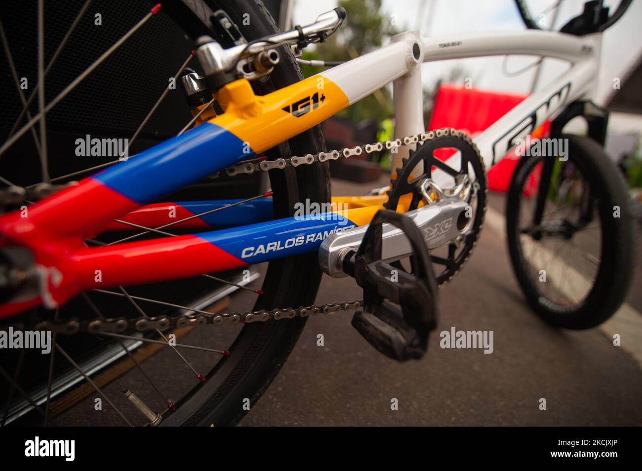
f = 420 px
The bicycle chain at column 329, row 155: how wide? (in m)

0.009 meters

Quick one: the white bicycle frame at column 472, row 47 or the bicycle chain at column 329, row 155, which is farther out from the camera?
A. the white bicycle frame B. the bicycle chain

A

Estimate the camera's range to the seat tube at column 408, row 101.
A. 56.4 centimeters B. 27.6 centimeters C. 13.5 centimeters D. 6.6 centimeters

A

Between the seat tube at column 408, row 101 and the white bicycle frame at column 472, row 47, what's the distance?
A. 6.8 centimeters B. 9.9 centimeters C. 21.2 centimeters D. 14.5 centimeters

D

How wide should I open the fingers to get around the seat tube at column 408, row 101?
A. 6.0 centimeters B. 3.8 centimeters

B

